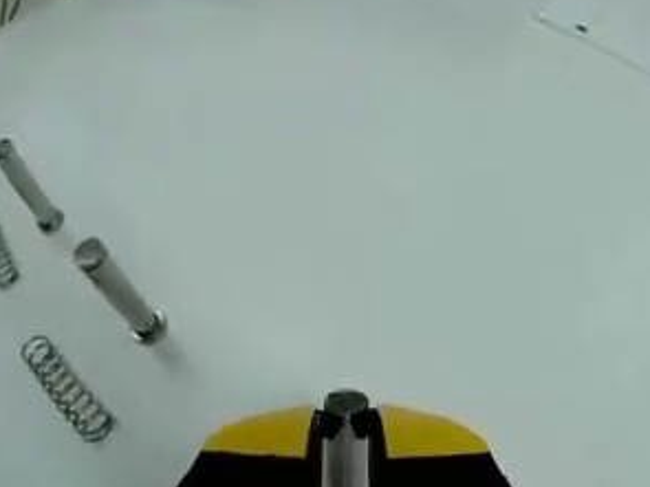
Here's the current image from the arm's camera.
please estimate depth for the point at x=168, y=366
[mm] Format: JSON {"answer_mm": 179}
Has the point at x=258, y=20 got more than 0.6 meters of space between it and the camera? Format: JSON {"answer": false}
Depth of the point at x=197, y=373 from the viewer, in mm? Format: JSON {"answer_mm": 178}
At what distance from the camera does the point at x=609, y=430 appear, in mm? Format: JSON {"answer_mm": 151}
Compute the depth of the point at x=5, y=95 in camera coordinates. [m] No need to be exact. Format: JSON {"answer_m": 0.31}
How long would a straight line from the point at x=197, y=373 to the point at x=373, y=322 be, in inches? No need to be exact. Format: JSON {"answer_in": 3}
